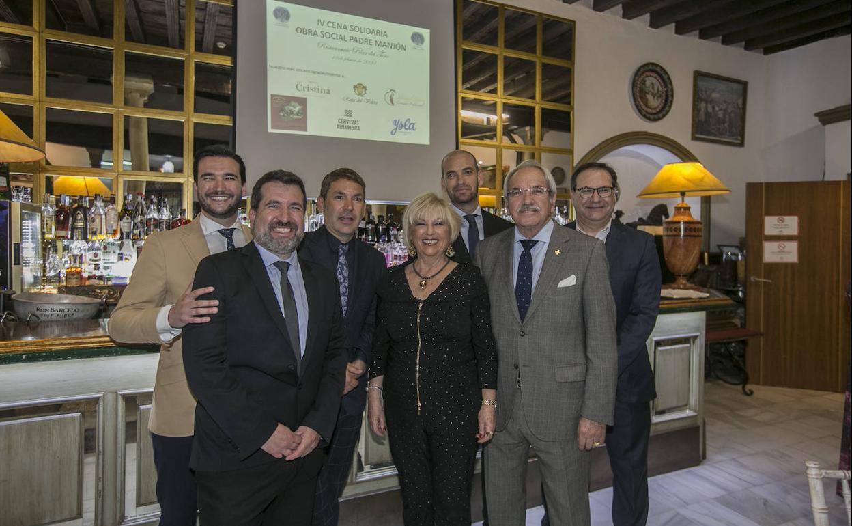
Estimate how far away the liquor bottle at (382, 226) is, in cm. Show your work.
Endpoints: (381, 214), (381, 242)
Actual span ≈ 21.2 cm
Span in pixels = 242 - 214 = 28 px
Focal length ≈ 510 px
Distance from the camera = focal length × actual span / span in pixels = 510 × 21.2 / 28 = 386.1 cm
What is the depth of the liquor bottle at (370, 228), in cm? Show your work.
Endpoints: (370, 213), (370, 243)
Actual span ≈ 23.1 cm
Span in pixels = 243 - 213 = 30 px
Distance from the camera = focal length × actual span / span in pixels = 510 × 23.1 / 30 = 392.7 cm
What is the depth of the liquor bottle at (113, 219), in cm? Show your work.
Endpoints: (112, 195), (112, 237)
Actual span ≈ 29.2 cm
Span in pixels = 237 - 195 = 42 px
Distance from the camera = focal length × actual span / span in pixels = 510 × 29.2 / 42 = 354.6 cm
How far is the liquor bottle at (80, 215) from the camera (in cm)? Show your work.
Endpoints: (79, 197), (79, 240)
Actual span ≈ 28.8 cm
Span in pixels = 240 - 197 = 43 px
Distance from the camera = focal length × actual span / span in pixels = 510 × 28.8 / 43 = 341.6 cm
